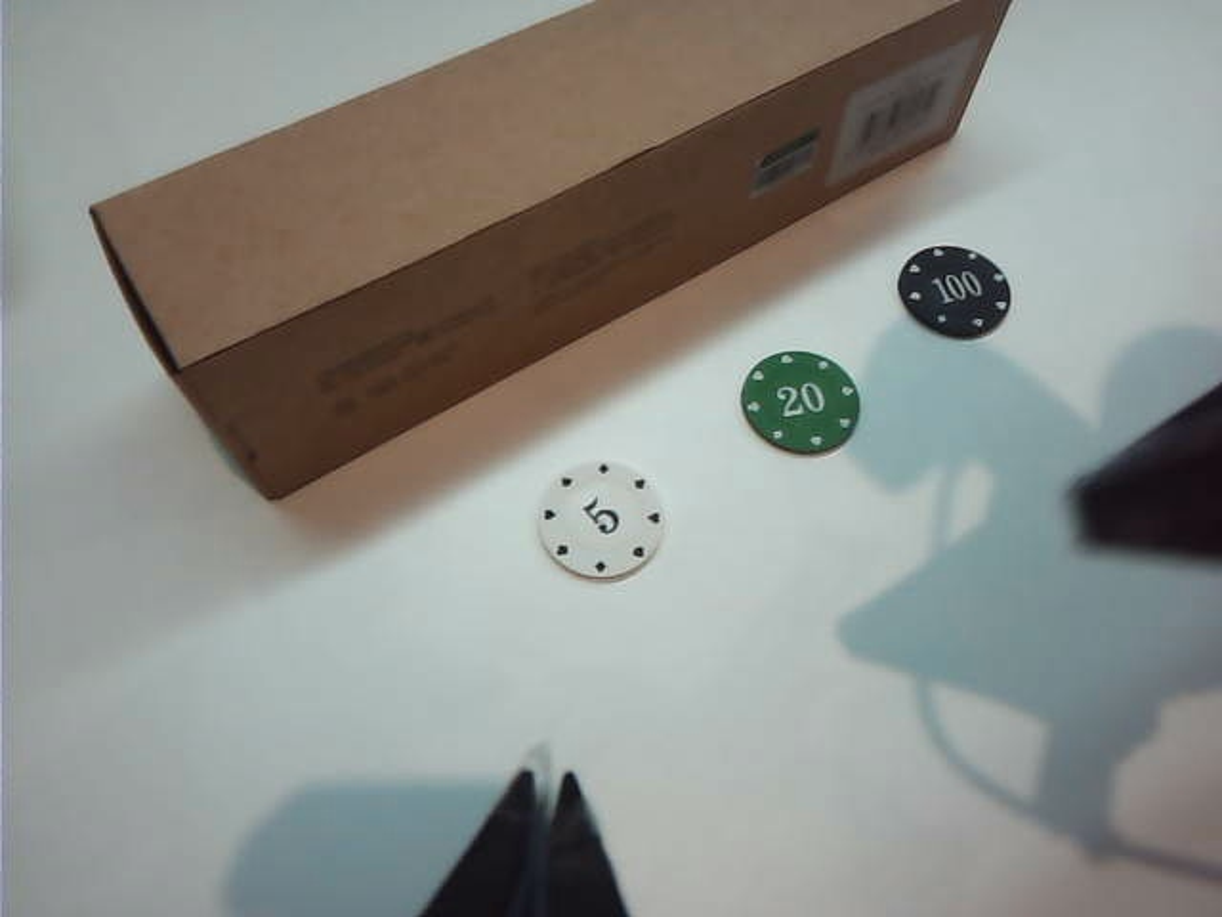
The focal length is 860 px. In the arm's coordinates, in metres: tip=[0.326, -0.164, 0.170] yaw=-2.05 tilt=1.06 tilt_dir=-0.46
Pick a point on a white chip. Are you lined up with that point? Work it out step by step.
White chip: pixel (600, 514)
Where the gripper would land, going straight down: below the picture
Error right in the picture ≈ -0.004 m
Error up in the picture ≈ 0.107 m
Picture right, in the arm's axes = (cos(yaw), sin(yaw)) = (cos(-2.05), sin(-2.05)) = (-0.461, -0.887)
Picture up, in the arm's axes = (-sin(yaw), cos(yaw)) = (0.887, -0.461)
Move = error right × picture right + error up × picture up = -0.004 × (-0.461, -0.887) + 0.107 × (0.887, -0.461) = (0.097, -0.046) m
Target = tip + move = (0.326, -0.164) + (0.097, -0.046) = (0.423, -0.210) m
Distance to move = √(0.097² + (-0.046)²) = 0.107 m
Lined up (within 0.02 m)? 0.107 ≥ 0.02, so no
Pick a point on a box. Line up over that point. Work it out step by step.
Box: pixel (333, 277)
Where the gripper would land, going straight down: below the picture
Error right in the picture ≈ -0.070 m
Error up in the picture ≈ 0.136 m
Picture right, in the arm's axes = (cos(yaw), sin(yaw)) = (cos(-2.05), sin(-2.05)) = (-0.461, -0.887)
Picture up, in the arm's axes = (-sin(yaw), cos(yaw)) = (0.887, -0.461)
Move = error right × picture right + error up × picture up = -0.070 × (-0.461, -0.887) + 0.136 × (0.887, -0.461) = (0.153, -0.001) m
Target = tip + move = (0.326, -0.164) + (0.153, -0.001) = (0.479, -0.165) m
Distance to move = √(0.153² + (-0.001)²) = 0.153 m
Lined up before the move (within 0.02 m)? 0.153 ≥ 0.02, so no
